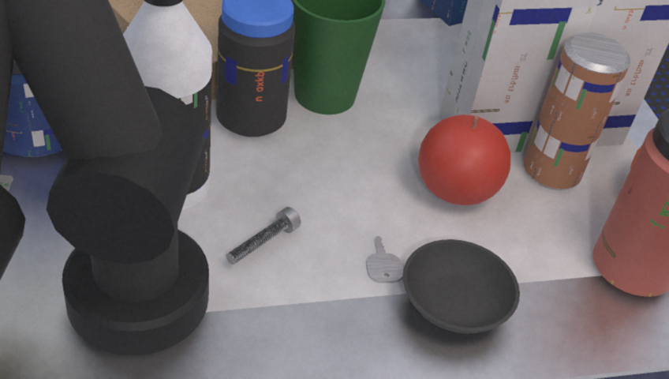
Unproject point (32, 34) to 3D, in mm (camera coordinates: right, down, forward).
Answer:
(-153, -79, 443)

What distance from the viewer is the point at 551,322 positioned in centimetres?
65.9

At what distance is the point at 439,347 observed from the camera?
63.1cm

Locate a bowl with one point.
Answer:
(461, 286)

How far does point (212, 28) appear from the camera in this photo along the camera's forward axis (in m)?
0.813

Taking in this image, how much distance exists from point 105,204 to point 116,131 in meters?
0.045

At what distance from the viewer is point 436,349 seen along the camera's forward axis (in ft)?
2.064

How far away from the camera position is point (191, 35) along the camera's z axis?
609 millimetres

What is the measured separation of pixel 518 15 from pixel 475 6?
1.92 inches

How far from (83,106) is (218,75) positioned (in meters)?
0.277

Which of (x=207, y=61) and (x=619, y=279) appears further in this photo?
(x=619, y=279)

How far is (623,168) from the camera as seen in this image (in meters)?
0.800

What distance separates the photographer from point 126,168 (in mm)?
493

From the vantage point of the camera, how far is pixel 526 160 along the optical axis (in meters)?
0.772

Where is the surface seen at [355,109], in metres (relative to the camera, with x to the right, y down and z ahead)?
(0.020, -0.075, 0.818)

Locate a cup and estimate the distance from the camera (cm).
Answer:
(332, 50), 74.8 cm

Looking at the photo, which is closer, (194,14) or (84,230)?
(84,230)

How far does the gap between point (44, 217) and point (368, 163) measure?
27.4cm
